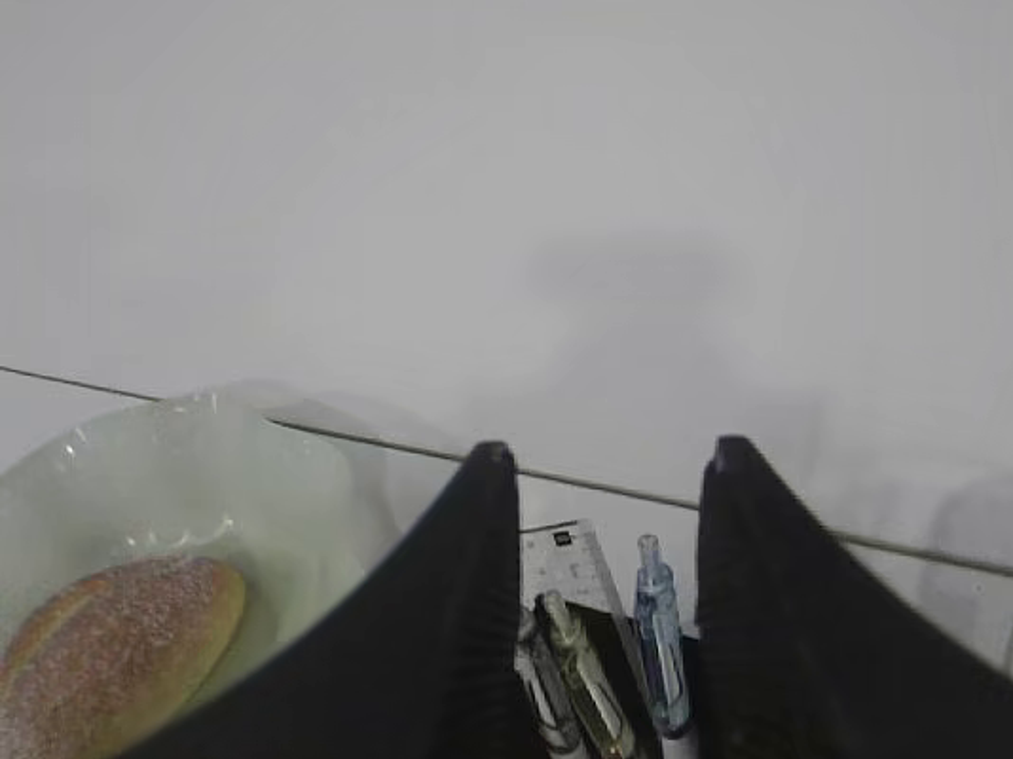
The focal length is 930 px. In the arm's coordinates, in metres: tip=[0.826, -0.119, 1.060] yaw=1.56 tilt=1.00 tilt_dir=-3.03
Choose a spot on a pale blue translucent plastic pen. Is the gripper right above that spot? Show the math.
Pale blue translucent plastic pen: at (659, 672)
Where the gripper would land: (723, 727)
Offset right in the image ≈ -0.015 m
Offset up in the image ≈ 0.007 m
Image right, in the arm's axes = (cos(yaw), sin(yaw)) = (cos(1.56), sin(1.56)) = (0.011, 1.000)
Image up, in the arm's axes = (-sin(yaw), cos(yaw)) = (-1.000, 0.011)
Move = offset right × image right + offset up × image up = -0.015 × (0.011, 1.000) + 0.007 × (-1.000, 0.011) = (-0.007, -0.015) m
Goal = tip + move = (0.826, -0.119) + (-0.007, -0.015) = (0.819, -0.134) m
Length of the move = √((-0.007)² + (-0.015)²) = 0.017 m
Lined up (within 0.02 m)? 0.017 < 0.02, so yes
